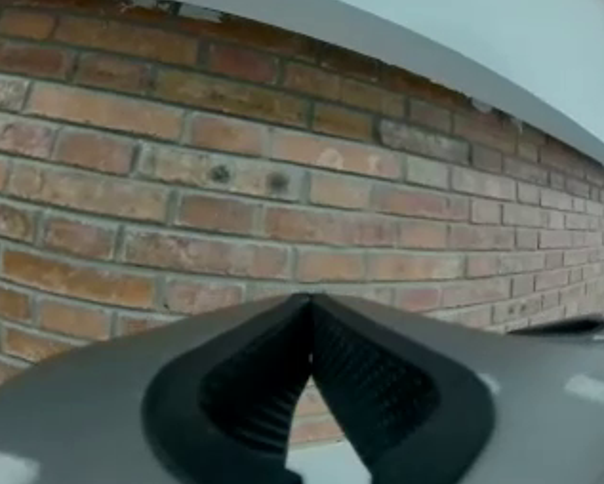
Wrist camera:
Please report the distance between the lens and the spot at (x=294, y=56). Looks like 37.9 centimeters.
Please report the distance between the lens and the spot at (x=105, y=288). Looks like 35.0 centimeters.
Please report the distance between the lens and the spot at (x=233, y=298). Looks like 40.6 centimeters.
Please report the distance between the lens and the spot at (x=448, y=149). Looks like 49.9 centimeters.
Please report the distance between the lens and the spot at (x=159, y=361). Looks like 6.7 centimeters.
